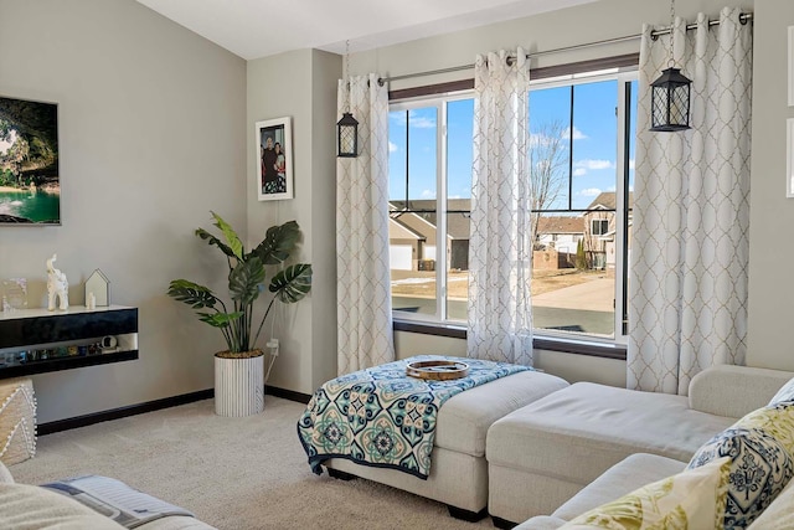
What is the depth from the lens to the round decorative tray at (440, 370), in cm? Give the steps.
Opposite edges: (406, 370), (468, 370)
Physical size parallel to the image plane ≈ 31.7 cm
Size in the image = 468 − 406 = 62 px
Focal length ≈ 710 px
Distance = focal length × physical size / size in the image = 710 × 31.7 / 62 = 363.0 cm
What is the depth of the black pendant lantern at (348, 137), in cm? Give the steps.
Opposite edges: (347, 112), (347, 157)
Physical size parallel to the image plane ≈ 30.4 cm
Size in the image = 157 − 112 = 45 px
Distance = focal length × physical size / size in the image = 710 × 30.4 / 45 = 479.6 cm
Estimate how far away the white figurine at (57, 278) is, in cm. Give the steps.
Opposite edges: (56, 254), (58, 309)
Physical size parallel to the image plane ≈ 32.7 cm
Size in the image = √((58 − 56)² + (309 − 254)²) = 55 px
Distance = focal length × physical size / size in the image = 710 × 32.7 / 55 = 422.1 cm
